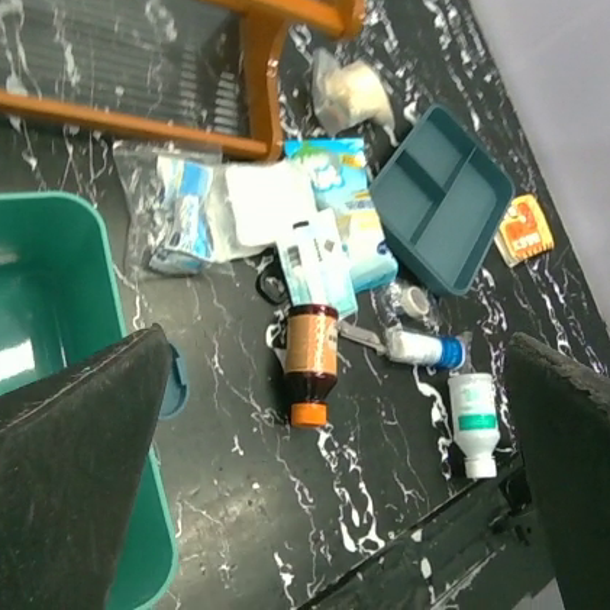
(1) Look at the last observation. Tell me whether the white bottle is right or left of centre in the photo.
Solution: Right
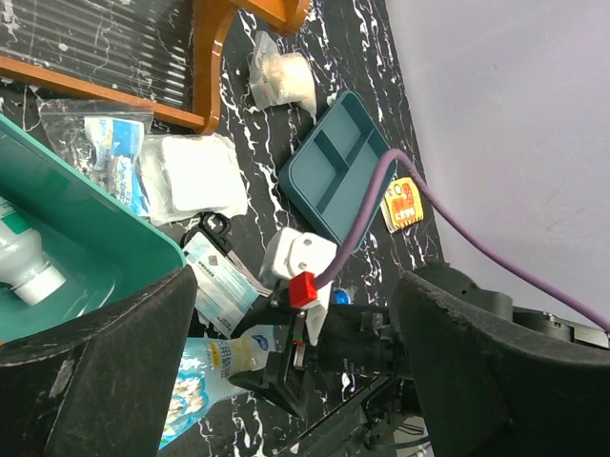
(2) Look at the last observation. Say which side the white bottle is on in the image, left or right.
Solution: Left
